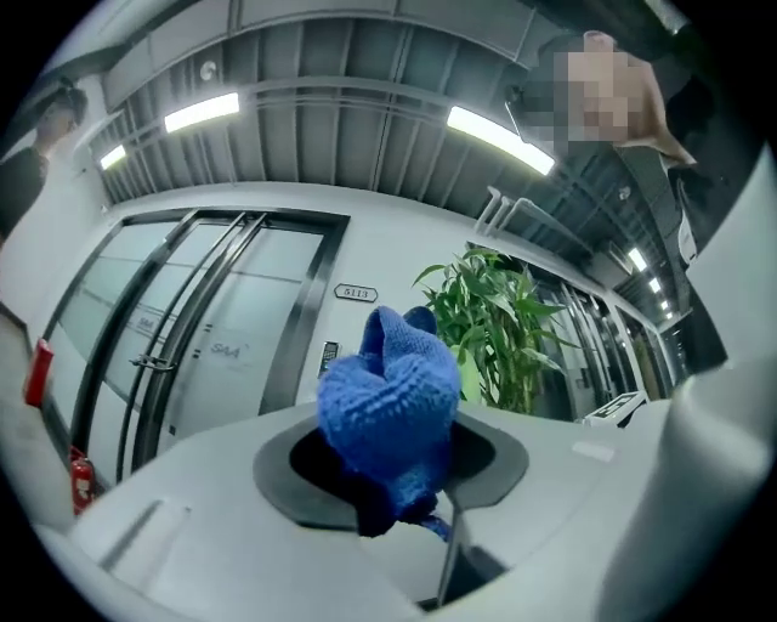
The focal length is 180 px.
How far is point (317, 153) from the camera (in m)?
1.599
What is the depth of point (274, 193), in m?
1.627
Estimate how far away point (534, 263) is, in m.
1.897
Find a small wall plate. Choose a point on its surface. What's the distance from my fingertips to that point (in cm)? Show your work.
Where the fingertips would meet: pixel (399, 390), depth ≈ 11.0 cm
Small wall plate: pixel (353, 293), depth ≈ 110.4 cm
Forward = object depth − fingertip depth = 110.4 − 11.0 = 99.4 cm
Right of the fingertips ≈ -20.9 cm
Down from the fingertips ≈ -13.4 cm
Total distance = √(forward² + right² + down²) = √(99.4² + (-20.9)² + (-13.4)²) = 102.5 cm
